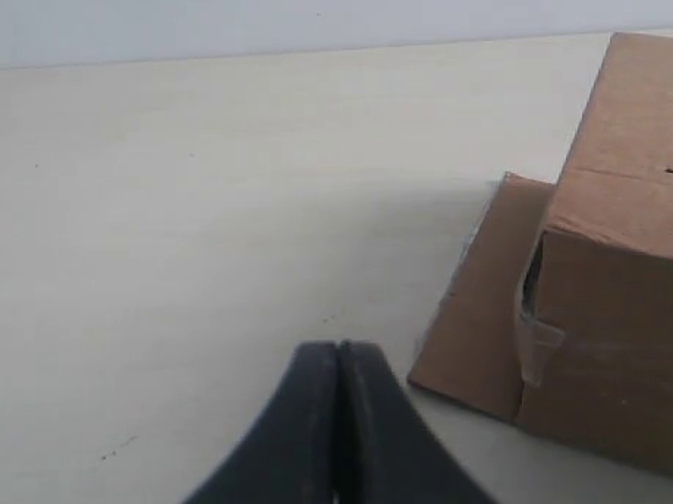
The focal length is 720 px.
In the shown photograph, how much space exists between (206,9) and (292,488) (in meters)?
0.63

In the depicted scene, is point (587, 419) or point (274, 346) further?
point (274, 346)

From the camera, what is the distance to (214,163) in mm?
522

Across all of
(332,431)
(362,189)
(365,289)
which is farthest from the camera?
(362,189)

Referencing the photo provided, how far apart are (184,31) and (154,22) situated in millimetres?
27

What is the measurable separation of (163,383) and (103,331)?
0.06 m

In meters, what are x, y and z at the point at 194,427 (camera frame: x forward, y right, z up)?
(0.338, -0.065, -0.080)

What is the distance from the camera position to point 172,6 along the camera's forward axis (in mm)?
641

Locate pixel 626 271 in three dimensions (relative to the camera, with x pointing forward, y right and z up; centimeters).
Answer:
(24.6, 9.8, -0.6)

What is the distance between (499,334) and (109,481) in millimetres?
191

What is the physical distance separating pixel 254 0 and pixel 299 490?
0.62 metres

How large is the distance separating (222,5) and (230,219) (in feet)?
0.89

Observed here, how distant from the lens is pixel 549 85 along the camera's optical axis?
0.58 m

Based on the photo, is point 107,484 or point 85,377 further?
point 85,377

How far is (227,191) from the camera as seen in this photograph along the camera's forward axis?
492 millimetres

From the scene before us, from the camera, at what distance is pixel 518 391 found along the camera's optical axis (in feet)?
1.09

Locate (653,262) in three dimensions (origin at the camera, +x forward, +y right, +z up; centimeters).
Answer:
(24.0, 10.5, -0.3)

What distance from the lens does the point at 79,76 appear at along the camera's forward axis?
2.169 ft

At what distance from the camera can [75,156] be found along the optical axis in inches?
21.47

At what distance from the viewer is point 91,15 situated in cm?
64.7

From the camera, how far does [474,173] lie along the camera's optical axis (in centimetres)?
48.6

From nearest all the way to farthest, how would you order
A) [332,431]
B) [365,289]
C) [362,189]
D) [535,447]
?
[332,431], [535,447], [365,289], [362,189]

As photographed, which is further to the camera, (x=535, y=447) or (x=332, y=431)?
(x=535, y=447)
